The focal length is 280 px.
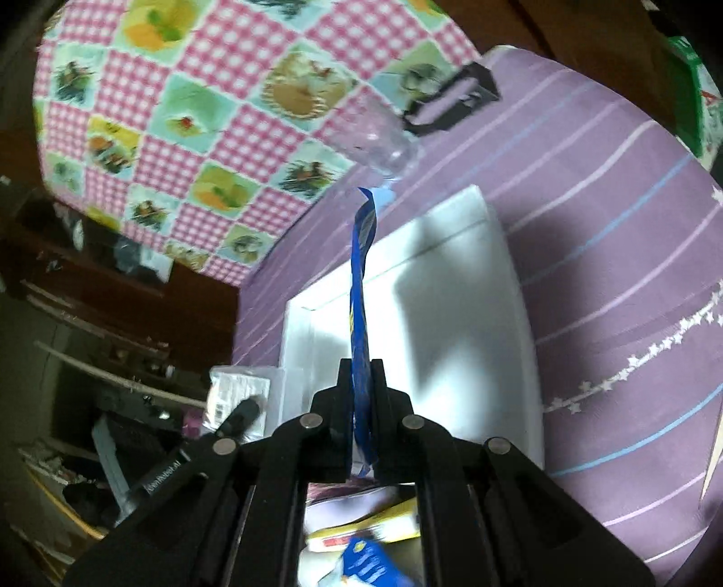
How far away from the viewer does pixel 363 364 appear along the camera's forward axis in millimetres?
105

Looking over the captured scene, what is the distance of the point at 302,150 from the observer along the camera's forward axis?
16.15 inches

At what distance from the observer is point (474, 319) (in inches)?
7.53

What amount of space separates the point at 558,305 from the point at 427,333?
0.108 meters

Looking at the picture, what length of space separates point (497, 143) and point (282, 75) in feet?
0.946

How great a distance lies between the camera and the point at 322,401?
0.093 meters

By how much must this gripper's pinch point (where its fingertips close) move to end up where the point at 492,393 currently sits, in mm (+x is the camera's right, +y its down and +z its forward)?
(88, 27, 32)

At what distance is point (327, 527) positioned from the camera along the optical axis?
0.133 metres

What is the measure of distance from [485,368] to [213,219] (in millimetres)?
558

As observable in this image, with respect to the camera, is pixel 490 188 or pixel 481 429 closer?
pixel 481 429

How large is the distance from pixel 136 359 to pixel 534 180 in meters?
2.899

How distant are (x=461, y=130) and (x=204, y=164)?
40.0 centimetres

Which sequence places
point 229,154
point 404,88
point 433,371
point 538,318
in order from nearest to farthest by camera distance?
point 538,318 < point 433,371 < point 404,88 < point 229,154

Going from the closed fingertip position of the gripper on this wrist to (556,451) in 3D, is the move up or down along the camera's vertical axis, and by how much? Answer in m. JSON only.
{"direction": "down", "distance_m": 0.054}

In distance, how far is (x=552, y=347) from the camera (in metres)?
0.141

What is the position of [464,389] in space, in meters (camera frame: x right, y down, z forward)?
(0.075, 0.065, 0.179)

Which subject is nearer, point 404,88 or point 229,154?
point 404,88

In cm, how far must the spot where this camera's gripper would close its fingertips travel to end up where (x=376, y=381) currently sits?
2.6

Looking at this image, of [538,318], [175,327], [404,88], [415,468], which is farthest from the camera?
[175,327]

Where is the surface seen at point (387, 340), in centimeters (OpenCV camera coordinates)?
(2.7, 4.0, 25.7)

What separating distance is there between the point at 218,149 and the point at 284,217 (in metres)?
0.213

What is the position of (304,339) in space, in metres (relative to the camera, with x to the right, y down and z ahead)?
(-0.070, 0.055, 0.356)

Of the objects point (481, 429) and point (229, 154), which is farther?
point (229, 154)

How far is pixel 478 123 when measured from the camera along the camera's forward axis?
0.246 metres

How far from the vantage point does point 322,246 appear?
0.436 meters

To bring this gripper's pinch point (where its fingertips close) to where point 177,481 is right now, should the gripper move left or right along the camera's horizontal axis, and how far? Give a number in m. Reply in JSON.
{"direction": "left", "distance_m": 0.050}

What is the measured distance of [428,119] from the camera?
0.318 m
